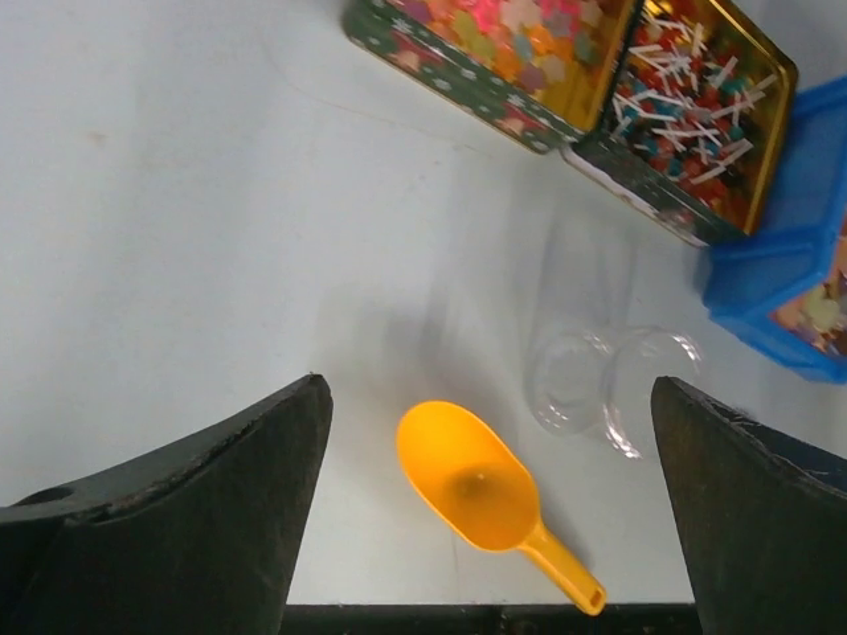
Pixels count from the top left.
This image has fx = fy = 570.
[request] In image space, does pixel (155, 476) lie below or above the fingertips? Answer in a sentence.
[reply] Pixel (155, 476) appears below the fingertips in the image.
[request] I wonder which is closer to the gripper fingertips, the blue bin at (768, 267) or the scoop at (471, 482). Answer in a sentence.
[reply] When the blue bin at (768, 267) and the scoop at (471, 482) are compared by distance to the fingertips, the closer is the scoop.
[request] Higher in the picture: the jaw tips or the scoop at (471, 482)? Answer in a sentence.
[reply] In the picture, the jaw tips appear higher than the scoop at (471, 482).
